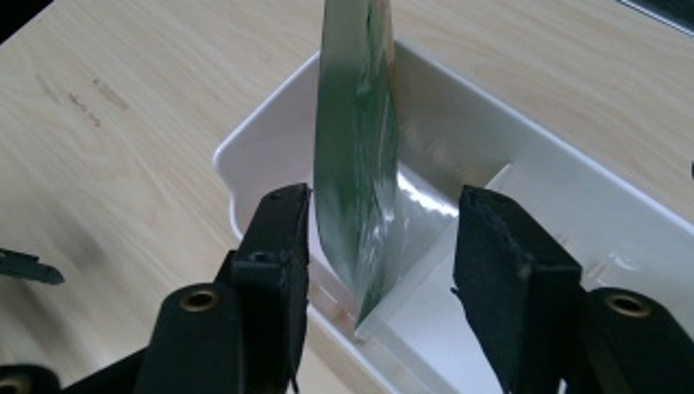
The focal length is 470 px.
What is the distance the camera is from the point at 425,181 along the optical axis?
0.330 m

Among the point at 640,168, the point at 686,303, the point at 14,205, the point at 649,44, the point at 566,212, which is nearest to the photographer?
the point at 686,303

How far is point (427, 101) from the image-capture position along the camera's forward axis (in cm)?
28.7

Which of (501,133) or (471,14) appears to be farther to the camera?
(471,14)

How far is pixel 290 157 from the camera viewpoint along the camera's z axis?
307mm

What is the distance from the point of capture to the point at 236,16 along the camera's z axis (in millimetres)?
409

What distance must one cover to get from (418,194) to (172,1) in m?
0.293

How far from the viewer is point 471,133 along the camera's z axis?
277mm

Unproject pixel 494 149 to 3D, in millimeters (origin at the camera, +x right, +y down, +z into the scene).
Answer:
(85, -28, 273)

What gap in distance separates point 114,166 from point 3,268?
0.373 ft

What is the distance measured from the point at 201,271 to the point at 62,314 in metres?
0.107

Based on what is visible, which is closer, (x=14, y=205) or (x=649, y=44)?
(x=649, y=44)

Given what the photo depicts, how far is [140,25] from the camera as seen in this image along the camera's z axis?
1.384 ft

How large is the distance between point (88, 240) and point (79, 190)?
0.045 m

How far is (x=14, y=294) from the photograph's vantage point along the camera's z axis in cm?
34.5

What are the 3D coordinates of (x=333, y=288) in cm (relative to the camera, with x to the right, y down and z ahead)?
(-0.9, 5.9, 30.8)

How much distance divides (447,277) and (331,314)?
0.253ft

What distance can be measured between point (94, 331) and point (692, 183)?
412mm

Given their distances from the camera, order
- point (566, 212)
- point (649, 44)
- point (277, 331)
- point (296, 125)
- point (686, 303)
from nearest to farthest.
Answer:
point (277, 331), point (686, 303), point (566, 212), point (296, 125), point (649, 44)

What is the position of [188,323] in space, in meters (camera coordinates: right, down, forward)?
(-0.021, 0.017, 0.063)

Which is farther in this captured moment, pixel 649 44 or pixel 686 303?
pixel 649 44

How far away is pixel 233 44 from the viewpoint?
399 millimetres

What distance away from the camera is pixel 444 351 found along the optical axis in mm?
289
